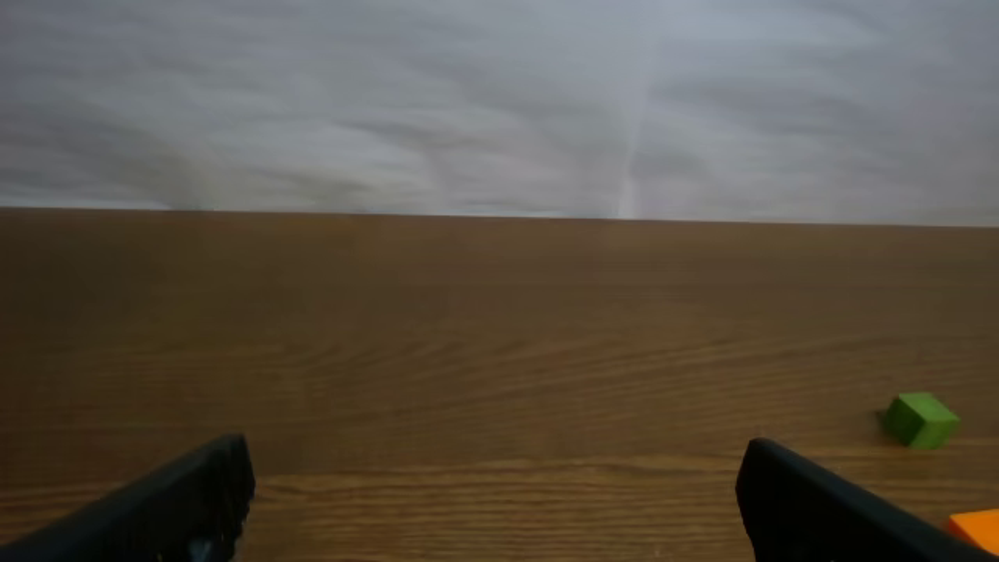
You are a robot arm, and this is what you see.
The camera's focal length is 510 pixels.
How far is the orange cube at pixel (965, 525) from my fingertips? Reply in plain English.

The distance separating the orange cube at pixel (965, 525) from the fingertips is 36 cm.

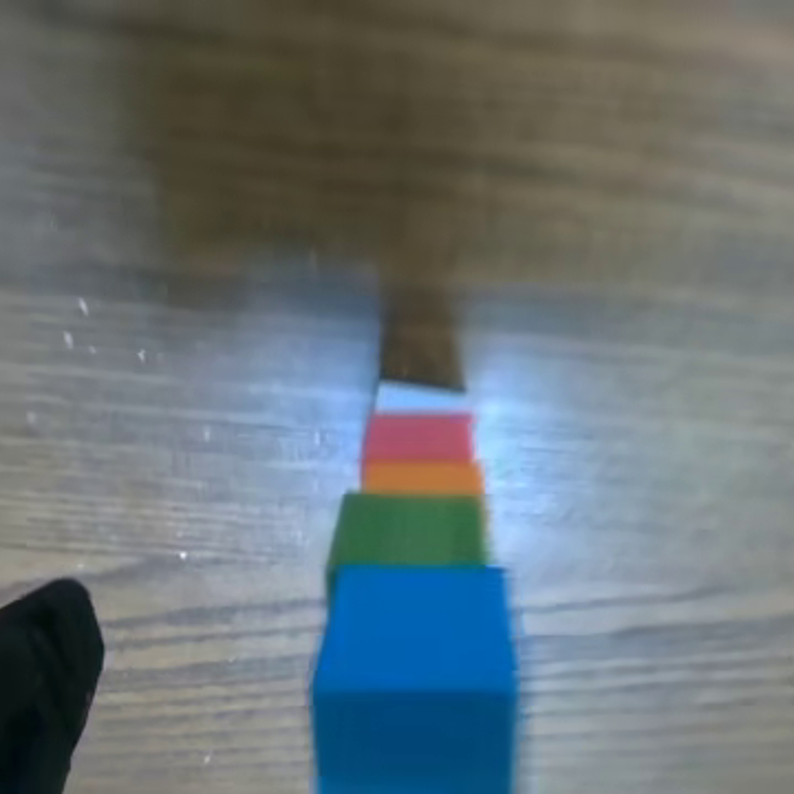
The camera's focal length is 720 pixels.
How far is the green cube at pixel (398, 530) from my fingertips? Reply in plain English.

The distance separating the green cube at pixel (398, 530) from the fingertips is 3 cm.

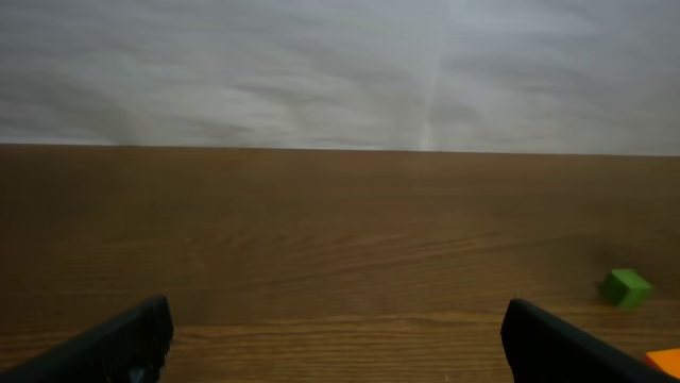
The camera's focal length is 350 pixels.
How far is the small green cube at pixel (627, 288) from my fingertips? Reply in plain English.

The distance separating the small green cube at pixel (627, 288) from the fingertips is 38 cm.

